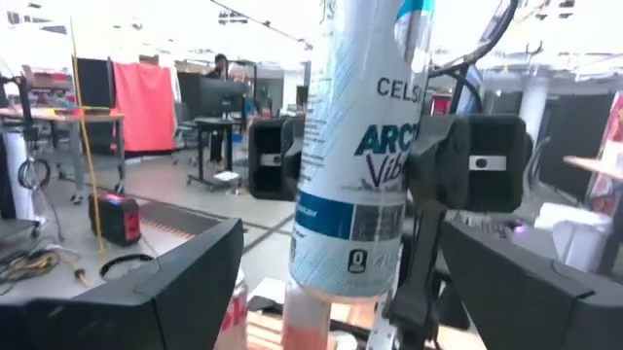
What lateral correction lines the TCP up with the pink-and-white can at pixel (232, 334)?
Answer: Left: 10.9cm
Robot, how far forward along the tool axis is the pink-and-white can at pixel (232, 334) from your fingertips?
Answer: About 19.2cm
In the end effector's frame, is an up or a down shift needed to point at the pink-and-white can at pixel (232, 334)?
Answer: Down
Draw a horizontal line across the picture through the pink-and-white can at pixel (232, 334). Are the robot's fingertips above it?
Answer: Yes
